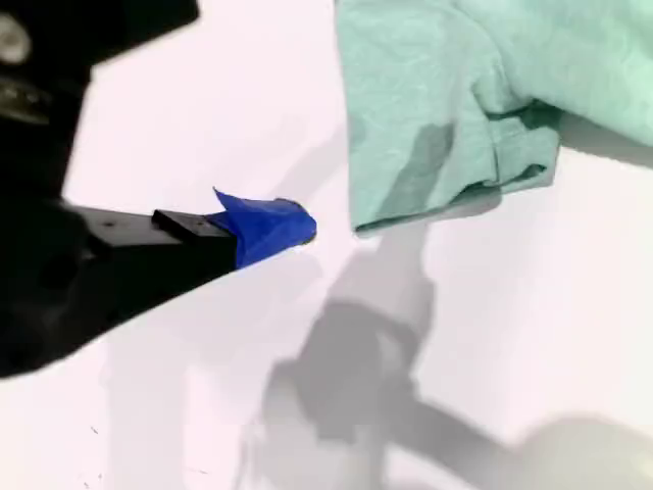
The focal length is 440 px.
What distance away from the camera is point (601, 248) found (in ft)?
0.38
